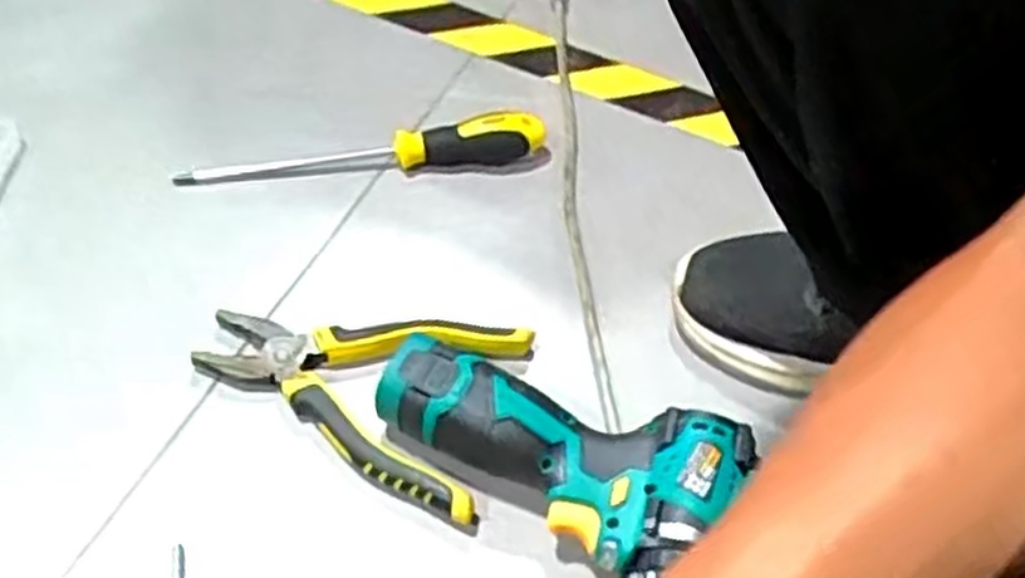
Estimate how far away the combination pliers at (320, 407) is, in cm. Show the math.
Edges: (191, 360), (534, 334)
Physical size across the line of sight ≈ 19.8 cm
Size in pixels = √((534 - 191)² + (360 - 334)²) = 344 px
Focal length ≈ 970 px
Distance = focal length × physical size / size in pixels = 970 × 19.8 / 344 = 55.8 cm
